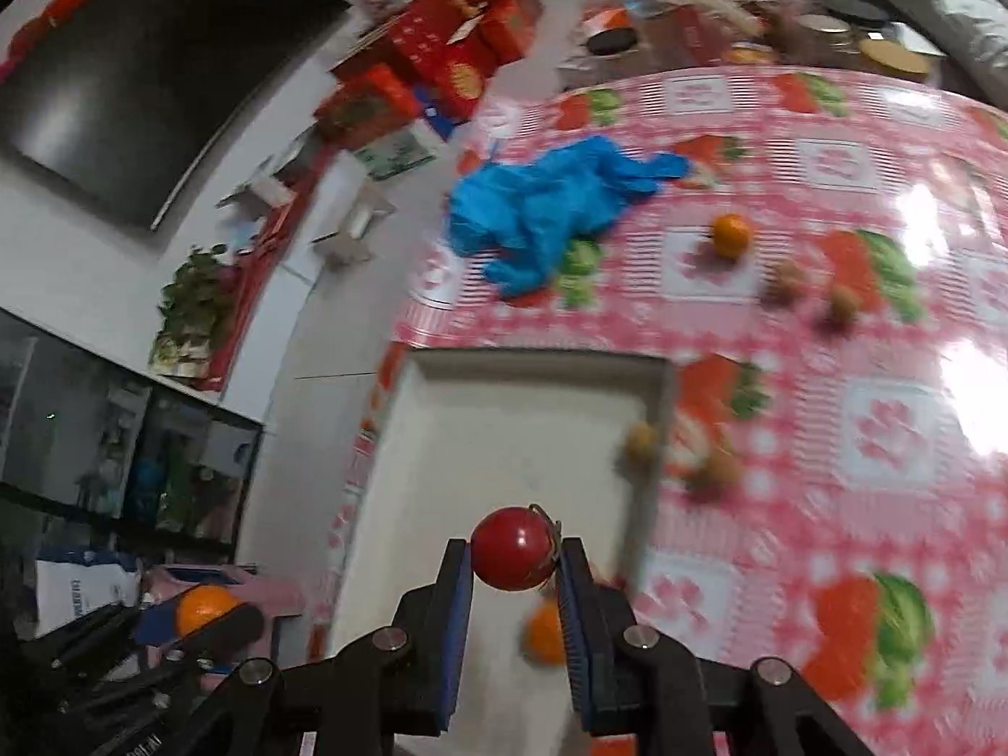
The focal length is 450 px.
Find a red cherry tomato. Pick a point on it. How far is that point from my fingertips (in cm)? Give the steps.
Where the fingertips would meet: pixel (514, 565), depth ~ 12.9 cm
Red cherry tomato: pixel (511, 543), depth ~ 11.4 cm
Ahead = object depth - fingertip depth = 11.4 - 12.9 = -1.5 cm
Right of the fingertips ~ -0.1 cm
Down from the fingertips ~ -1.0 cm
Total distance = sqrt(ahead**2 + right**2 + down**2) = sqrt((-1.5)**2 + (-0.1)**2 + (-1.0)**2) = 1.8 cm
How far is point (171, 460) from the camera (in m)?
1.132
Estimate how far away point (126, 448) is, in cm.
97.7
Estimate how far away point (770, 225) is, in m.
0.267
